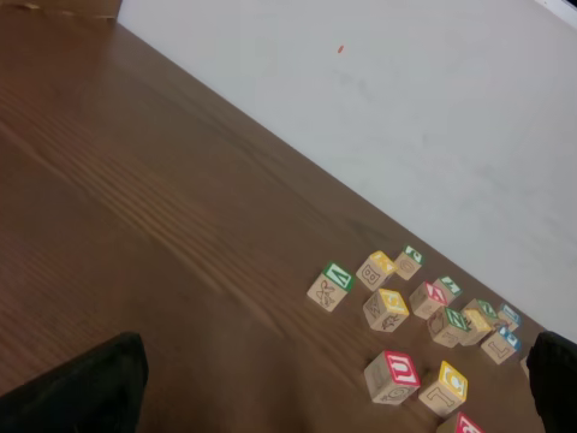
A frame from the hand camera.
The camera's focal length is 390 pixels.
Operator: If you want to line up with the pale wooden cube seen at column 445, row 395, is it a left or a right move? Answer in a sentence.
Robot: In this image, the pale wooden cube seen at column 445, row 395 sits on the gripper's right.
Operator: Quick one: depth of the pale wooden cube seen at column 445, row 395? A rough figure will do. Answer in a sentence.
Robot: The camera is separated from the pale wooden cube seen at column 445, row 395 by 339 mm.
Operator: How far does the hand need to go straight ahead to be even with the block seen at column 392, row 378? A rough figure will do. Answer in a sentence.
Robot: For the fingertips to be even with the block seen at column 392, row 378, the arm must advance 152 mm.
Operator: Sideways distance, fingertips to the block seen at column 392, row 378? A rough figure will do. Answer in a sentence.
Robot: To line the gripper up with the block seen at column 392, row 378, it needs to move 46 mm right.
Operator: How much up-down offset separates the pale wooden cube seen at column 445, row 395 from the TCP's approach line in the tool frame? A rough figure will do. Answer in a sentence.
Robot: In the tool frame, the up-or-down offset from the tool line to the pale wooden cube seen at column 445, row 395 is 217 mm down.
